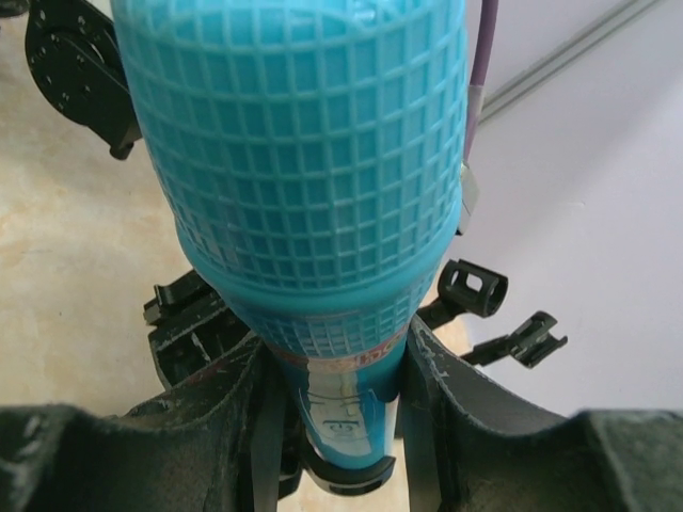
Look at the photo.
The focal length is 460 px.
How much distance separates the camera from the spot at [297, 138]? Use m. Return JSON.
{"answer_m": 0.059}

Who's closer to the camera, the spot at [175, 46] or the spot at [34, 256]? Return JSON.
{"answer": "spot at [175, 46]"}

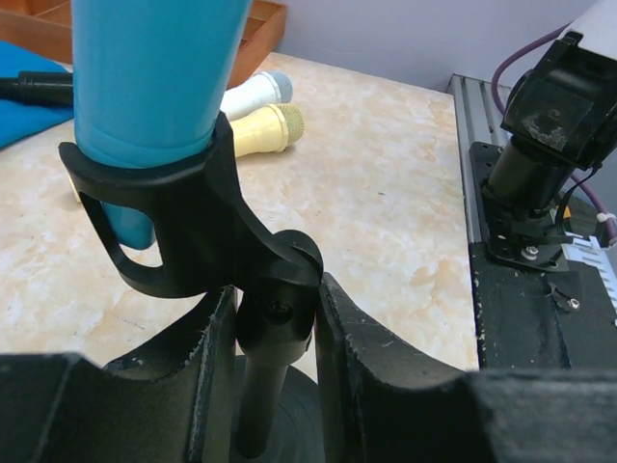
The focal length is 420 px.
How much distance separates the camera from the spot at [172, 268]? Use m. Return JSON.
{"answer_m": 0.110}

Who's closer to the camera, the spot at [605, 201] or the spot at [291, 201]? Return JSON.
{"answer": "spot at [291, 201]"}

